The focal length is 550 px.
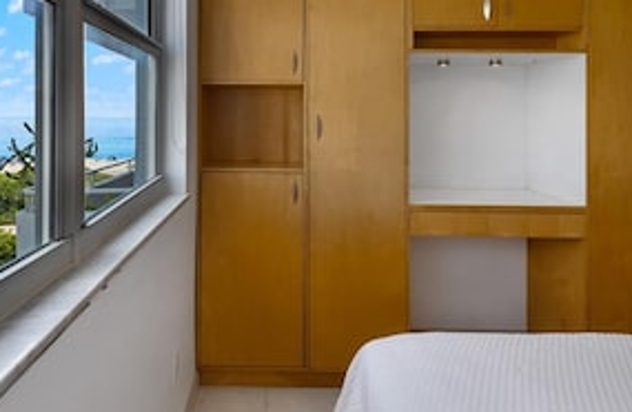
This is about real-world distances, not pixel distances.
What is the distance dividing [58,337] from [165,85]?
1.69m

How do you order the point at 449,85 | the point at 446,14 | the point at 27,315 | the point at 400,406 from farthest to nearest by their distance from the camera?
the point at 449,85, the point at 446,14, the point at 400,406, the point at 27,315

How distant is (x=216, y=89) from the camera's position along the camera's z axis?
10.2 ft

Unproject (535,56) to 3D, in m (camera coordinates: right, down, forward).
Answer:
(1.19, -0.85, 3.08)

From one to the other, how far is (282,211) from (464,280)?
1.28 m

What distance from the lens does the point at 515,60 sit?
3.30 meters

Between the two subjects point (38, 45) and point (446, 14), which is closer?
point (38, 45)

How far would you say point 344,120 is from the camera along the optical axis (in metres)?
2.92

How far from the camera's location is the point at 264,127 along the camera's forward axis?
320 cm

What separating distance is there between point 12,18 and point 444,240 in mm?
2929

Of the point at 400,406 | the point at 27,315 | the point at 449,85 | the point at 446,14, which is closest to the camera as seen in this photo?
the point at 27,315

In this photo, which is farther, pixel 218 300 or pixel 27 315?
pixel 218 300

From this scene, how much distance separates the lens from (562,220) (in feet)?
10.2

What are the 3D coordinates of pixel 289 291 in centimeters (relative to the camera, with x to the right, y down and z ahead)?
(-16, 42, 305)

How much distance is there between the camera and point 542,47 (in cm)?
320

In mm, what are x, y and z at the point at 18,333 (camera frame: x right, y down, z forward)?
(-510, 209, 944)

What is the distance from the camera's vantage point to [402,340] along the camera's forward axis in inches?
79.0

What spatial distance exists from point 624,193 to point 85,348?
2.84m

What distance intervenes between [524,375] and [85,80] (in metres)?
1.49

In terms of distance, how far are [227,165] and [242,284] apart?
2.12 ft

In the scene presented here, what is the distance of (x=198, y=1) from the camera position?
107 inches

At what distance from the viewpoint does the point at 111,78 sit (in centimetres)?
174

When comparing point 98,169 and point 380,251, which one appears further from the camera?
point 380,251
